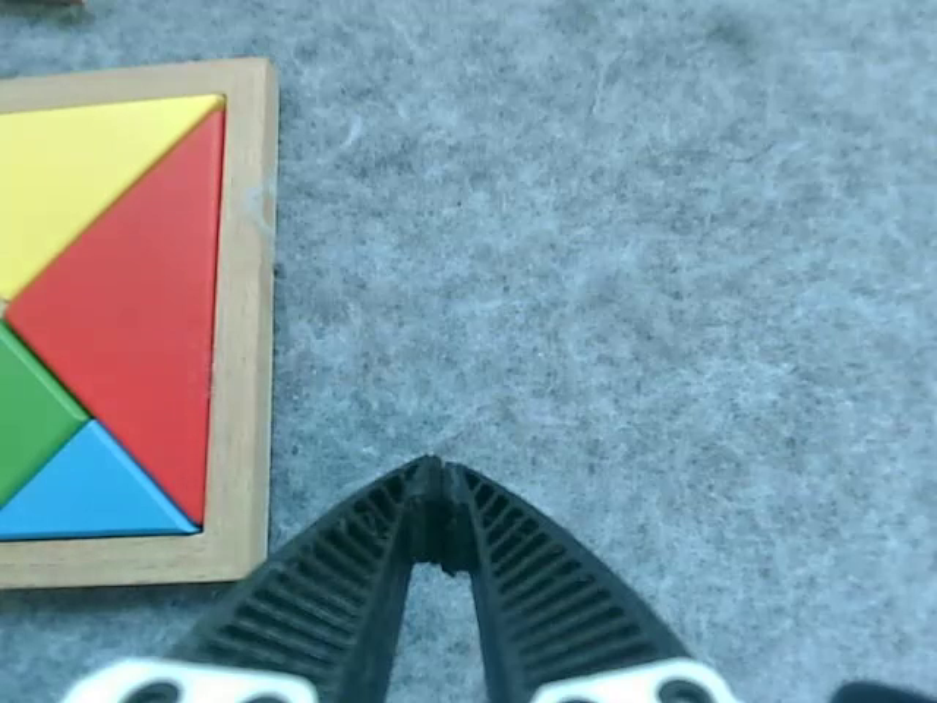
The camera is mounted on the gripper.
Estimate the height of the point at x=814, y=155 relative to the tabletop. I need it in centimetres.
0.0
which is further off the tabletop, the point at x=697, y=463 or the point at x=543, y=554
point at x=543, y=554
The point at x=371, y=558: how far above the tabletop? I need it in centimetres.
3.9
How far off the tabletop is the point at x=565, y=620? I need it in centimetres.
4.6
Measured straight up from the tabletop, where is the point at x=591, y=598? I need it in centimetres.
4.3
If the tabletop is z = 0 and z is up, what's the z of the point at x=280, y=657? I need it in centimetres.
5.4
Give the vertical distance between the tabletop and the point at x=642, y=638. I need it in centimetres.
4.7
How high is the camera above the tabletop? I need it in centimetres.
13.9
